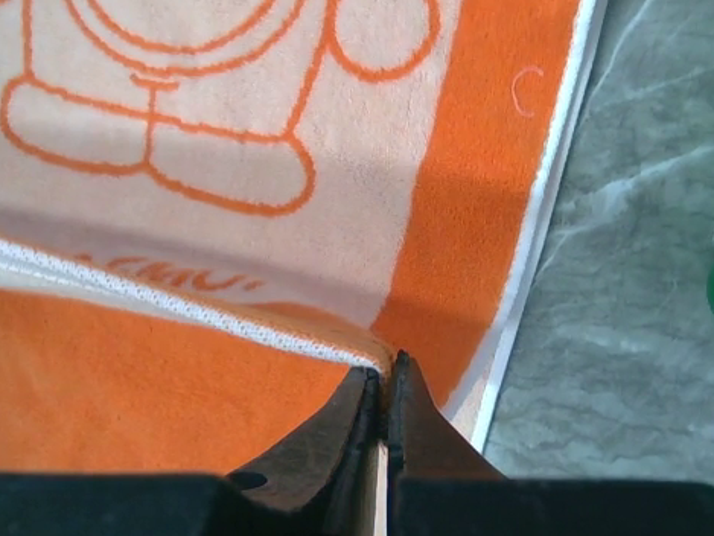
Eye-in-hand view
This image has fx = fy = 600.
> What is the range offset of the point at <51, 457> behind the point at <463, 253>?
Roughly 3.3in farther from the camera.
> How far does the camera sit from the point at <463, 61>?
Close to 9.2in.
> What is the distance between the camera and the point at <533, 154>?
The camera is 9.0in from the point at <533, 154>.
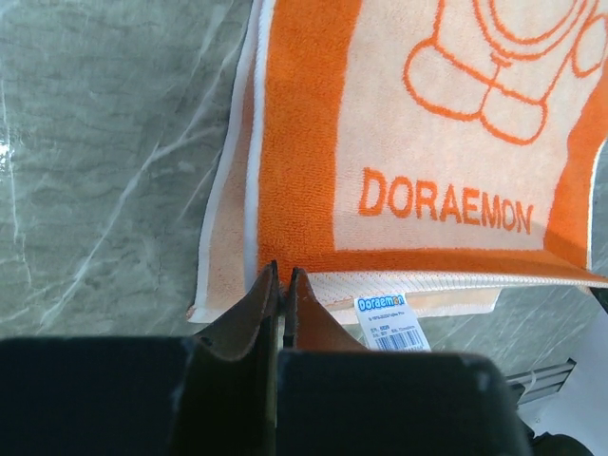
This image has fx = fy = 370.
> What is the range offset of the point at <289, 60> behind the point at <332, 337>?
Roughly 4.1in farther from the camera.
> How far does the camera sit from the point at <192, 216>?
Close to 8.1in.
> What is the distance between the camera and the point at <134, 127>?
The camera is 6.8in from the point at <134, 127>.
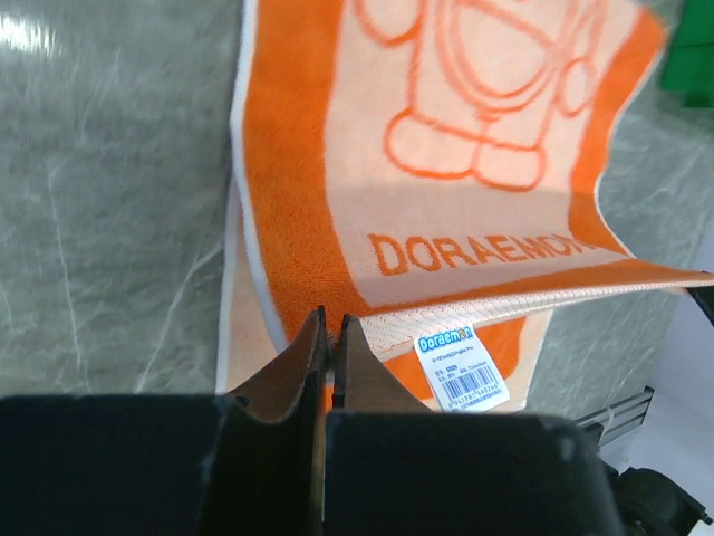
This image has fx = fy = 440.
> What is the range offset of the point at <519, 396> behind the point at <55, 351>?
Roughly 10.6in farther from the camera.
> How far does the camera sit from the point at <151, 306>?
Close to 8.7in.
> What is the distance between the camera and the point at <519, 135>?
The camera is 12.9in from the point at <519, 135>.
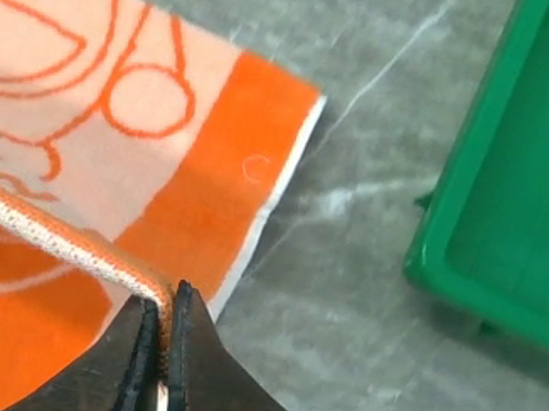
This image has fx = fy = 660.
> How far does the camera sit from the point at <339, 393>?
Close to 13.5in.
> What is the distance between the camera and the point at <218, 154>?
The camera is 13.7in from the point at <218, 154>.
